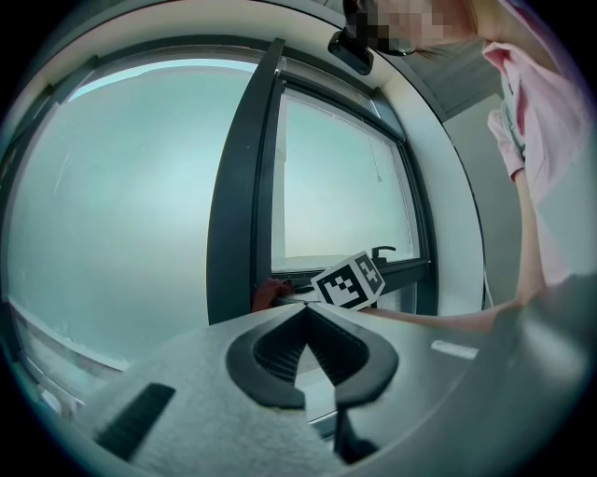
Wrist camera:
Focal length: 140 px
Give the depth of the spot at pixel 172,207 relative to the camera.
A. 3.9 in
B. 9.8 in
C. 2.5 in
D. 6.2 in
B. 9.8 in
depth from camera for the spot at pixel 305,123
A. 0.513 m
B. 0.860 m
A. 0.513 m
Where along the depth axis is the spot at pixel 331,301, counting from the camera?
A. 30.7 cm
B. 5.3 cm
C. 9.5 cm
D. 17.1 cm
D. 17.1 cm
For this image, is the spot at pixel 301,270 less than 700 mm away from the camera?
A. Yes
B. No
A. Yes
